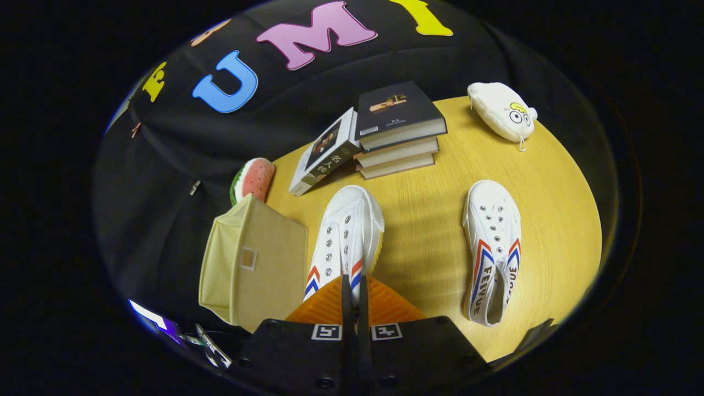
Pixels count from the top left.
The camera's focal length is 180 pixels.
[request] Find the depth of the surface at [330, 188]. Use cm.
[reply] About 47.3 centimeters.
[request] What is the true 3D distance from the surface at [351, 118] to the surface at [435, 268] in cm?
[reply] About 39.6 centimeters.
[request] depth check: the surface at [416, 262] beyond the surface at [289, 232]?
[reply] No.
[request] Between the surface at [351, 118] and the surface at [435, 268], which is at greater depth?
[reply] The surface at [351, 118].
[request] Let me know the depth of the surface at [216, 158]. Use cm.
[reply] About 75.9 centimeters.
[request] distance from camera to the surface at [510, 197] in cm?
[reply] About 20.7 centimeters.
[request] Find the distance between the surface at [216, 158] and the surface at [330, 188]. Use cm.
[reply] About 81.0 centimeters.
